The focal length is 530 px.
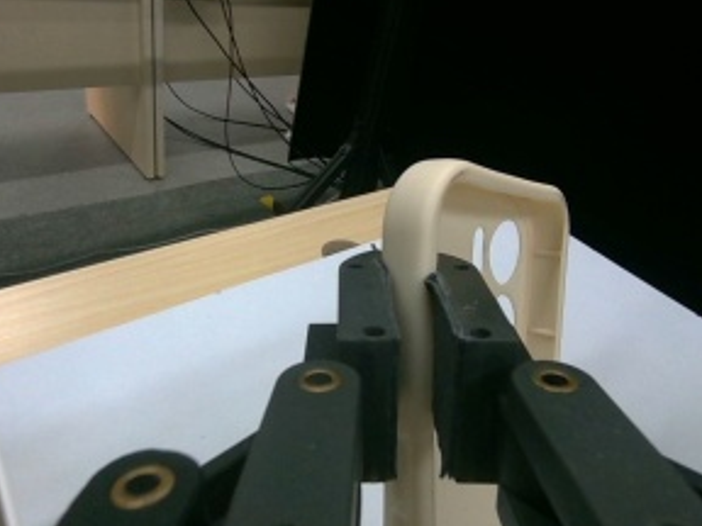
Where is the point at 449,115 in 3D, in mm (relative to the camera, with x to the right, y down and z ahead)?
(258, -385, 1372)

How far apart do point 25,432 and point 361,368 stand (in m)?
0.30

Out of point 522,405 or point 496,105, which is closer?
point 522,405

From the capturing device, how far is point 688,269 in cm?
100.9

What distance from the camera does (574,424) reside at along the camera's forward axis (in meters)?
0.06

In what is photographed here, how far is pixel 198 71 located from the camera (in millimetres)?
1661

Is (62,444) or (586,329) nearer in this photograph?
(62,444)

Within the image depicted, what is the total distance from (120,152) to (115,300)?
65.98 inches

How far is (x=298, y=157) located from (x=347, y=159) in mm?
195

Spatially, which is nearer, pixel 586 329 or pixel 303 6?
pixel 586 329

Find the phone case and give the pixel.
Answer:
(476, 249)

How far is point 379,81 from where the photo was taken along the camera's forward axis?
1.45m

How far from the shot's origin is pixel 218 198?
178.5 cm

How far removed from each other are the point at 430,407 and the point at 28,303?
1.344ft

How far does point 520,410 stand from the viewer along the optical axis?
0.07m

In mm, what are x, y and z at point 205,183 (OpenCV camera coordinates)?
(-502, -275, 1844)

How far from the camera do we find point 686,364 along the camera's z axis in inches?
18.14

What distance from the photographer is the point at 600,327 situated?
0.48 m
